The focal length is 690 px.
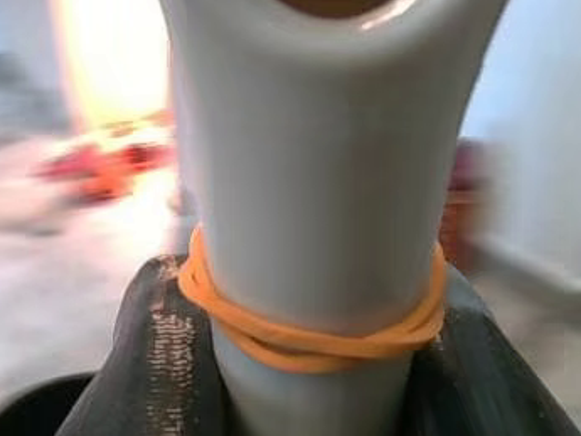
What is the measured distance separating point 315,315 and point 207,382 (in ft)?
0.050

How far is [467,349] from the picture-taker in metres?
0.074

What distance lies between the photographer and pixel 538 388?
0.073m

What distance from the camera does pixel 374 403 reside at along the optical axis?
0.218 feet

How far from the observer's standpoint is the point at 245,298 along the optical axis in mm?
60

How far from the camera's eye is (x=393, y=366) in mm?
65

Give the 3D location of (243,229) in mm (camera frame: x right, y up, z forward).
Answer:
(-4, -1, 57)

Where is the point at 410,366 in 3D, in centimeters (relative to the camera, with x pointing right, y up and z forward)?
(1.3, -1.6, 7.5)

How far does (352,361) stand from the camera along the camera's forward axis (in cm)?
6.1

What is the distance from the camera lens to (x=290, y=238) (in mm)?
56

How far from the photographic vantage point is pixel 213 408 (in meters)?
0.066

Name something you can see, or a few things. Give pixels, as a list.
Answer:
- white broom handle (317, 192)
